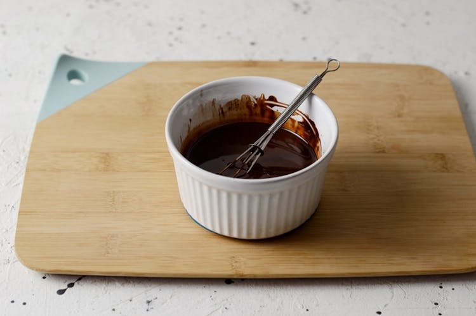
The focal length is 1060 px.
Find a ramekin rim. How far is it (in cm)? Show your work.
Pixel: (238, 180)
Edges: (165, 132), (336, 142)
Size in the image = √((336 − 165)² + (142 − 132)²) = 171 px
Real size ≈ 9.2 cm
Depth = focal length × real size ÷ size in the image = 1060 × 9.2 ÷ 171 = 57.0 cm
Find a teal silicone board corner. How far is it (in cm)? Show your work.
Pixel: (79, 81)
Edges: (44, 97), (145, 63)
Size in the image = √((145 − 44)² + (97 − 63)²) = 107 px
Real size ≈ 7.1 cm
Depth = focal length × real size ÷ size in the image = 1060 × 7.1 ÷ 107 = 70.3 cm
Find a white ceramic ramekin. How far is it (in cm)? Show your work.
Pixel: (241, 193)
Edges: (198, 87), (289, 230)
Size in the image = √((289 − 198)² + (230 − 87)²) = 169 px
Real size ≈ 9.4 cm
Depth = focal length × real size ÷ size in the image = 1060 × 9.4 ÷ 169 = 59.0 cm
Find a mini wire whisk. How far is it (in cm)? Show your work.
Pixel: (275, 126)
Edges: (232, 176), (336, 60)
Size in the image = √((336 − 232)² + (176 − 60)²) = 156 px
Real size ≈ 8.9 cm
Depth = focal length × real size ÷ size in the image = 1060 × 8.9 ÷ 156 = 60.5 cm
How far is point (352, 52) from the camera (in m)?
0.782
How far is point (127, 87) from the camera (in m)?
0.698
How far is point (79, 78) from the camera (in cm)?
71.7
